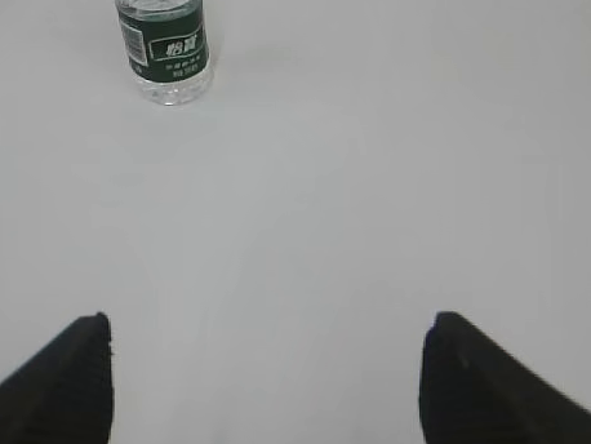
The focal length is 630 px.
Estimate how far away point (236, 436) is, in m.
0.328
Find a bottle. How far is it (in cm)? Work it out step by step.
Pixel: (160, 13)
Edges: (116, 13), (203, 5)
Apparent size = √((203 - 116)² + (13 - 5)²) = 87 px
True size ≈ 5.8 cm
Distance = focal length · true size / apparent size = 630 · 5.8 / 87 = 42.0 cm
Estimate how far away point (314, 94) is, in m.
0.486
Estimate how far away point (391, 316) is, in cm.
37.2
